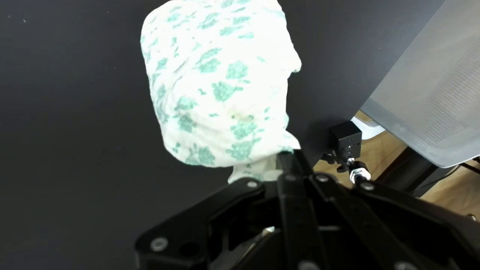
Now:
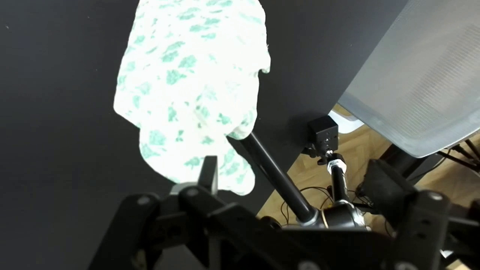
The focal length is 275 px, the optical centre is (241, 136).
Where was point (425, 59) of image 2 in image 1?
[454, 64]
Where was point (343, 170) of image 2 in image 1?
[367, 179]
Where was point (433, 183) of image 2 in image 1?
[445, 191]
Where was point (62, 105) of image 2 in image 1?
[77, 104]
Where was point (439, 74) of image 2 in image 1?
[469, 81]
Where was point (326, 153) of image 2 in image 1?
[347, 160]
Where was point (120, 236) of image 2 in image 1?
on the gripper
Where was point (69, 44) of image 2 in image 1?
[87, 41]
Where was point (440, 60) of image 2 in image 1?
[470, 66]
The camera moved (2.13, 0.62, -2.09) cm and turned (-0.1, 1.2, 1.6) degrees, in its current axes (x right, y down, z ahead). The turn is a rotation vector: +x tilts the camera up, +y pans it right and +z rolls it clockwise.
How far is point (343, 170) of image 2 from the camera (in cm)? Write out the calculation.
In image 1: (367, 179)
Lens distortion: small
Corrected for the turn = (367, 179) rotated by (0.1, -1.2, -1.6) degrees = (361, 175)
Parallax in x = 361 − 343 = 18 px
Pixels from centre = 361 − 241 = 120 px
Depth = (focal length × move right − pixels from centre × move ahead) / parallax = (275 × 2.13 − 120 × (-2.09)) / 18 = (585.75 − (-250.8)) / 18 = 836.55 / 18 = 46.5 cm
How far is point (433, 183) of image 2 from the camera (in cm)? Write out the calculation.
In image 1: (445, 191)
Lens distortion: small
Corrected for the turn = (445, 191) rotated by (0.1, -1.2, -1.6) degrees = (438, 184)
Parallax in x = 438 − 433 = 5 px, too small to triangulate
Depth by eye ≈ 238.5 cm
